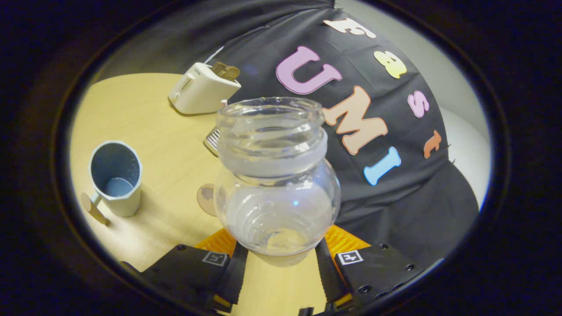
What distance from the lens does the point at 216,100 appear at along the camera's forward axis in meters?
0.402

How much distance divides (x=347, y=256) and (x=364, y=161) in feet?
2.659

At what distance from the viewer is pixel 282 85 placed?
659 mm

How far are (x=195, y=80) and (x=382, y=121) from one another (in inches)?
34.56

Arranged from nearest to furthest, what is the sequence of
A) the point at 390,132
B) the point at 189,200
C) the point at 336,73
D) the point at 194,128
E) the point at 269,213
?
the point at 269,213, the point at 189,200, the point at 194,128, the point at 336,73, the point at 390,132

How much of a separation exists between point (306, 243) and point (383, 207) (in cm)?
106.1

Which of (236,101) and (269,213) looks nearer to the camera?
(269,213)

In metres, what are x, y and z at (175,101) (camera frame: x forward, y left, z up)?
(0.283, 0.309, 0.203)

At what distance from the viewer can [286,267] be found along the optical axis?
0.266 m

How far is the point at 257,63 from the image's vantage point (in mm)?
611

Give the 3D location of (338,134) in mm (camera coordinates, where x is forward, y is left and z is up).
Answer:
(719, -290, 176)

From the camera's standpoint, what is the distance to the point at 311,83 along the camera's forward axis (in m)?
0.632

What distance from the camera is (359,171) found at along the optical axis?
2.535ft

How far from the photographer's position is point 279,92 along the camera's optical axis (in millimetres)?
676

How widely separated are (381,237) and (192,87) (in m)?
1.234

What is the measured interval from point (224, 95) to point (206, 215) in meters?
0.422

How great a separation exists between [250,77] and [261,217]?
33.22 inches

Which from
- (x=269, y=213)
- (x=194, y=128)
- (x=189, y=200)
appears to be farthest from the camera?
(x=194, y=128)

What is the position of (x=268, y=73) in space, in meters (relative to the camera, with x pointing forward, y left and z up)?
(0.634, 0.083, 0.567)

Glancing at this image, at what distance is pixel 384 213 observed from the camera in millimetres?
775

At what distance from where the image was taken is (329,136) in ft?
2.393

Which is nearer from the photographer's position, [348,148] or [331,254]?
[331,254]

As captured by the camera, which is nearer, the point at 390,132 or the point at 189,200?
the point at 189,200
